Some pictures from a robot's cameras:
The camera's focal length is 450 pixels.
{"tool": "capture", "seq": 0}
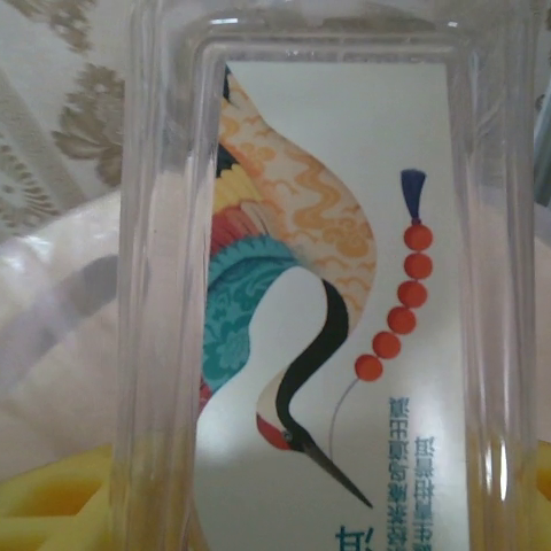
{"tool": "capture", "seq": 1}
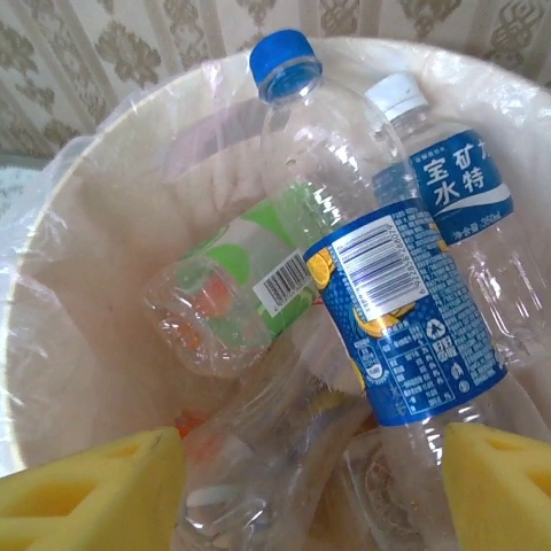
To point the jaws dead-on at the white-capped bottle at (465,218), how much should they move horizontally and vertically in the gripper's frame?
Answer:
That's 7.5 centimetres right and 0.6 centimetres up.
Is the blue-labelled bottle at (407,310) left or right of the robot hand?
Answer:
Should be right.
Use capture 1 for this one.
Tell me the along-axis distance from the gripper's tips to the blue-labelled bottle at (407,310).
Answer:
7.2 centimetres ahead.
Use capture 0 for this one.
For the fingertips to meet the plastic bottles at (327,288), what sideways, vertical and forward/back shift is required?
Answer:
You'd move 0.2 centimetres right, 4.2 centimetres up and 1.1 centimetres back.
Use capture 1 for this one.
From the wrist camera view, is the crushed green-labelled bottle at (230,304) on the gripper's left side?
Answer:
Yes.
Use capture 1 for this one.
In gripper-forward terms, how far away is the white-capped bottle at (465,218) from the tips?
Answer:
13.4 centimetres ahead.
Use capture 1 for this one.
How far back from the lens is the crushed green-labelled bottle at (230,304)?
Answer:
Its depth is about 19.9 centimetres.
